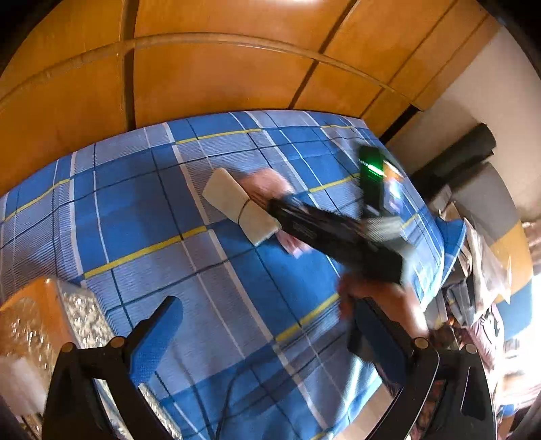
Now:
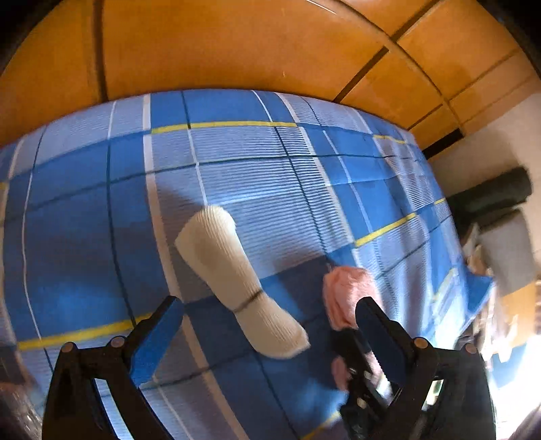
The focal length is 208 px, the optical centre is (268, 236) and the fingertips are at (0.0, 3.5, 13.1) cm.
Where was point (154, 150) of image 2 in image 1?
[180, 152]
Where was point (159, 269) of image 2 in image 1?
[195, 208]
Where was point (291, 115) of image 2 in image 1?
[256, 124]
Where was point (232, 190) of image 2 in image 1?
[229, 167]
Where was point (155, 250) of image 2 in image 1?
[192, 199]
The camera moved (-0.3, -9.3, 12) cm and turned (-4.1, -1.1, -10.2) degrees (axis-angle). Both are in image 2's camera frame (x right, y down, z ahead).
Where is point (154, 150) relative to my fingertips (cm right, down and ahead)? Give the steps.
Match in image 1: (180, 152)
Lens distortion: too large to triangulate
Depth ≈ 14.7 cm
Right of the camera ≈ -9.8 cm
Down from the camera ≈ -7.3 cm
Offset = (right, down, depth) - fingertips = (-9.8, -7.3, 14.7) - (0.0, 3.5, 13.1) = (-9.8, -10.8, 1.6) cm
Between the fingers? no
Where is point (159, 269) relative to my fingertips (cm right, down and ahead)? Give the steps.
Match in image 1: (195, 208)
Lens distortion: too large to triangulate
Depth ≈ 13.0 cm
Right of the camera ≈ -7.6 cm
Down from the camera ≈ 2.3 cm
Offset = (right, down, depth) - fingertips = (-7.6, 2.3, 13.0) - (0.0, 3.5, 13.1) = (-7.6, -1.2, -0.1) cm
Between the fingers? no
